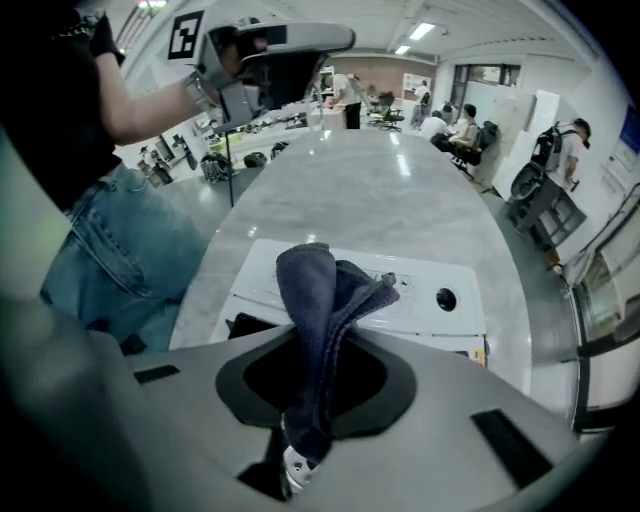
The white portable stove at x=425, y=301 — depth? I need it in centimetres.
11.6 centimetres.
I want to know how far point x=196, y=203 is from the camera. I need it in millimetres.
1770 millimetres.
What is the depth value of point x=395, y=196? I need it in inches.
12.4 inches.
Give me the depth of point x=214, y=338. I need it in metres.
0.117 metres.
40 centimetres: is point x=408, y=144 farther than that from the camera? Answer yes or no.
Yes.
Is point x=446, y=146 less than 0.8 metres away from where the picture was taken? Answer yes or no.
No.
